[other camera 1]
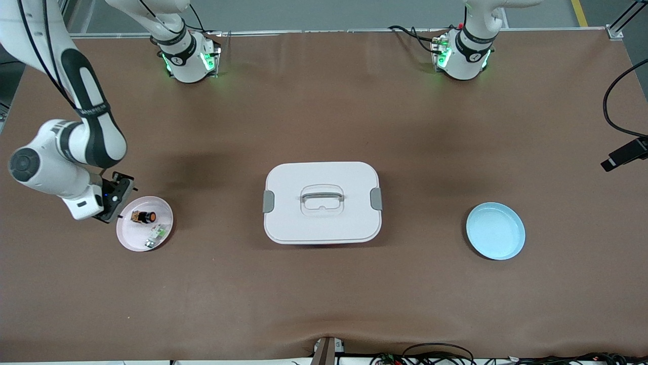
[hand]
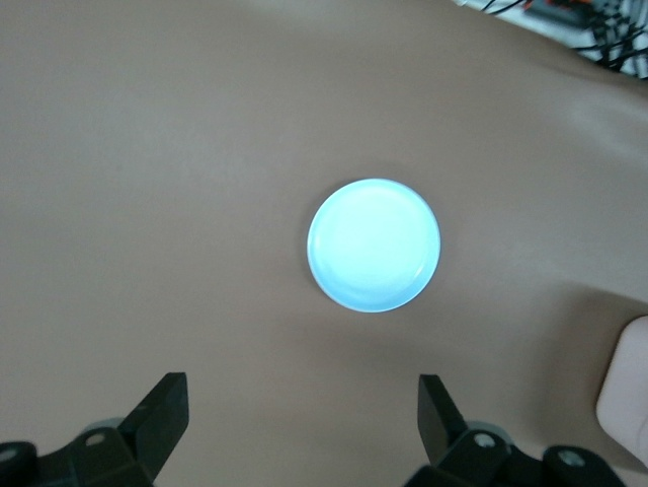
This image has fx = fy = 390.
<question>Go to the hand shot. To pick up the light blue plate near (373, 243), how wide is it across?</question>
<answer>roughly 18.7 cm</answer>
